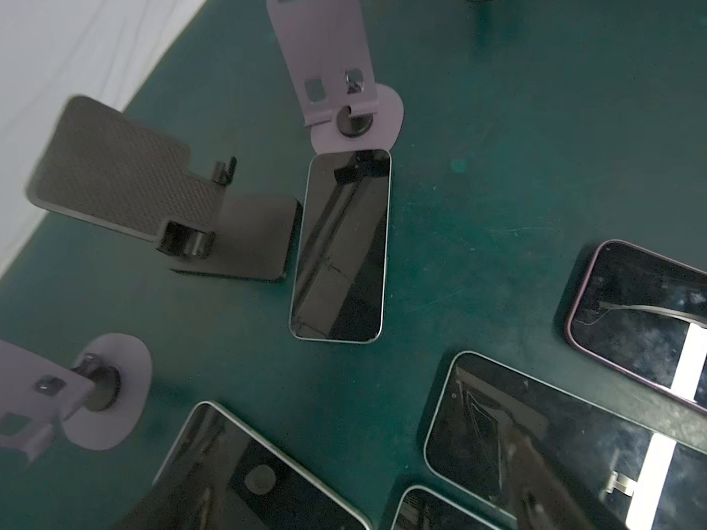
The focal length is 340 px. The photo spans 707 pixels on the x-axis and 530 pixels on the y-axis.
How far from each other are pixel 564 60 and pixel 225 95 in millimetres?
320

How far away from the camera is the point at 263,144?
0.322 m

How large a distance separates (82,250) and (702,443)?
498 millimetres

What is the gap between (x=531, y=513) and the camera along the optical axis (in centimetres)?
8.2

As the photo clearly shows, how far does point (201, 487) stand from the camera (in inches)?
3.15

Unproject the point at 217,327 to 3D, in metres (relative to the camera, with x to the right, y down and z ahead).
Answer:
(-0.109, 0.047, 0.278)

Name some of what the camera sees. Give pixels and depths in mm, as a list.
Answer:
- lilac stand [322,34]: 216 mm

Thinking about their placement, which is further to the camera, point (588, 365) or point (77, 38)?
point (77, 38)

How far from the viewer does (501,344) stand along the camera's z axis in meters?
0.218

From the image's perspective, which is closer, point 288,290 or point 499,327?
point 499,327

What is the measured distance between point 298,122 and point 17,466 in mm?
359

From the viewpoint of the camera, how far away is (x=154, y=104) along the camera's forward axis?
38.3 cm

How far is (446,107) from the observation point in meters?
0.280

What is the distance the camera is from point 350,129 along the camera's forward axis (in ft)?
0.967

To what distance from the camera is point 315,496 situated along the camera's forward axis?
0.217 m

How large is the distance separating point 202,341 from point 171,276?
68 millimetres

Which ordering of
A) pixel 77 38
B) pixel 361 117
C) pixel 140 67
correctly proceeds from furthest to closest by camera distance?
pixel 140 67, pixel 77 38, pixel 361 117

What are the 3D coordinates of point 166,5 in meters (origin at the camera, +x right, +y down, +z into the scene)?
(-0.223, -0.291, 0.404)
